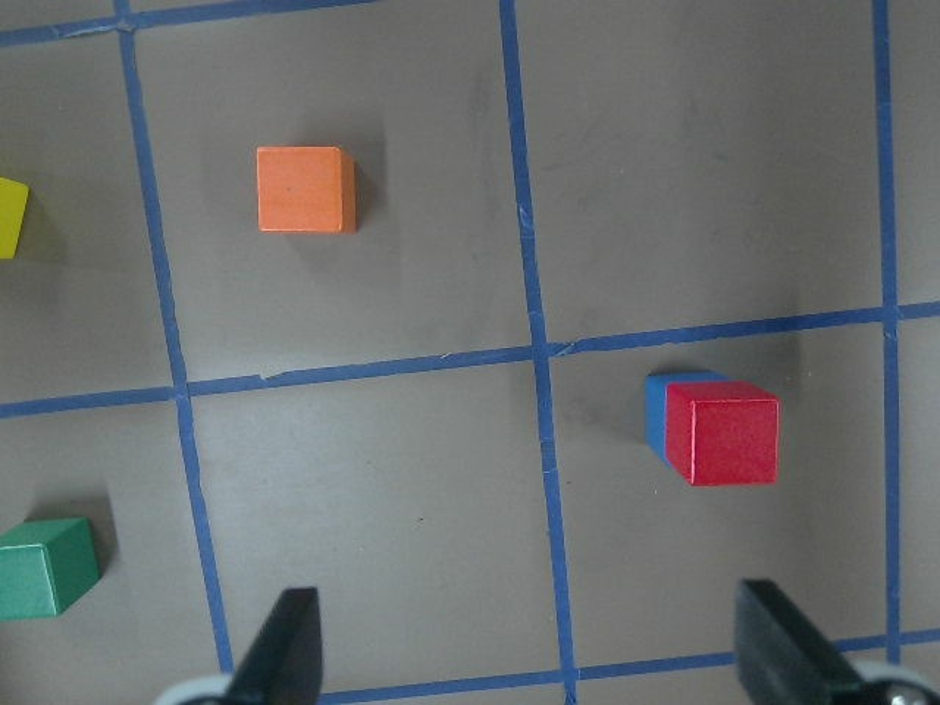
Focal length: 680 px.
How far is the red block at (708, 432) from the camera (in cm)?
37.7
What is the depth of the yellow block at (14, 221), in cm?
46.6
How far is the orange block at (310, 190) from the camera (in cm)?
40.7
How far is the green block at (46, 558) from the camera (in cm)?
46.1
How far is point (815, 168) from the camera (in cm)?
44.7
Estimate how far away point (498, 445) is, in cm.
47.4
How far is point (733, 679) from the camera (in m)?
0.499
